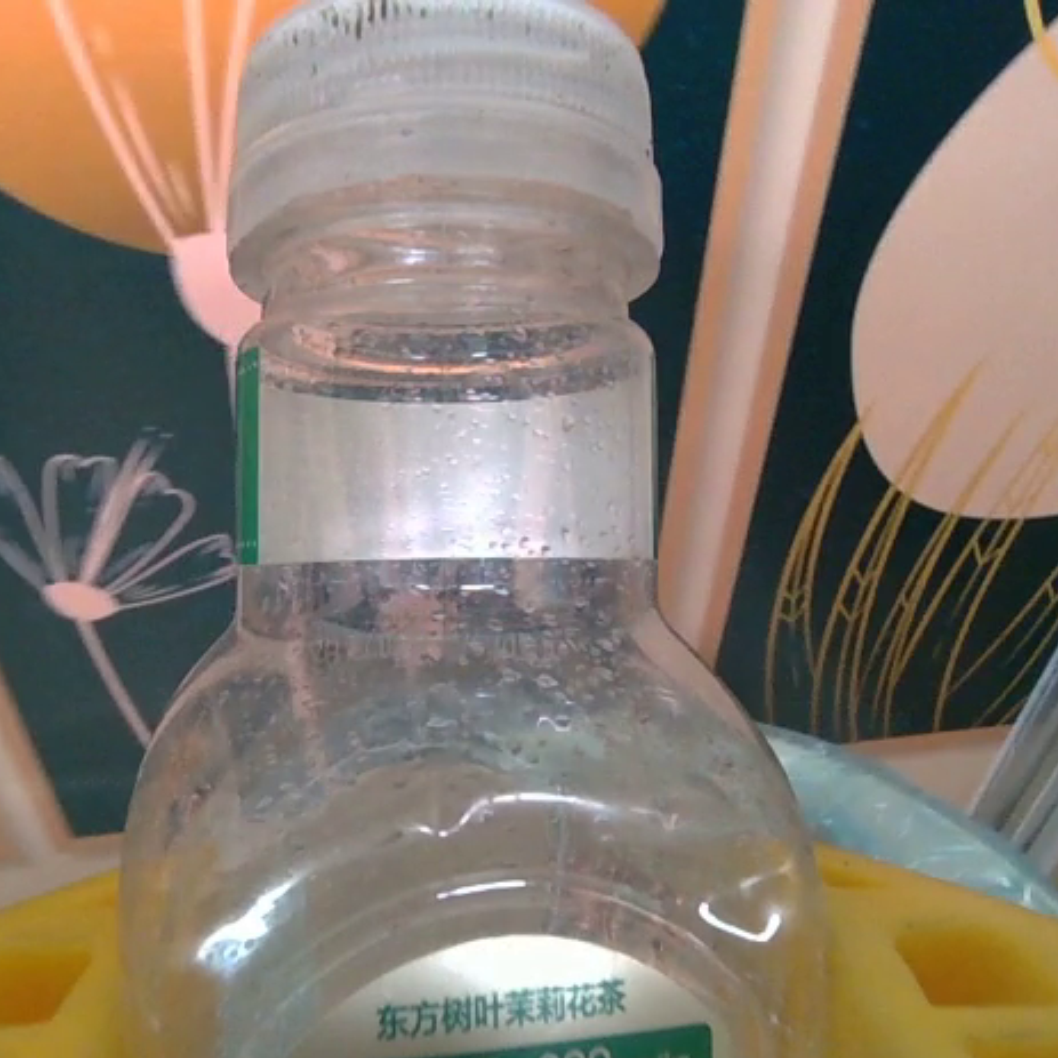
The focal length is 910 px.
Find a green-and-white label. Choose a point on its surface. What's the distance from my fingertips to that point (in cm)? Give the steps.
Where the fingertips would meet: at (476, 891), depth: about 9.3 cm
Green-and-white label: at (506, 1015), depth: about 6.1 cm
Ahead = object depth - fingertip depth = 6.1 - 9.3 = -3.2 cm
Right of the fingertips: about 0.1 cm
Down from the fingertips: about -0.3 cm
Straight-line distance = sqrt(ahead^2 + right^2 + down^2) = sqrt((-3.2)^2 + 0.1^2 + (-0.3)^2) = 3.2 cm
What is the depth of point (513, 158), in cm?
8.1
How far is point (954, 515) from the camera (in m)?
0.438
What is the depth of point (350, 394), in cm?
8.2
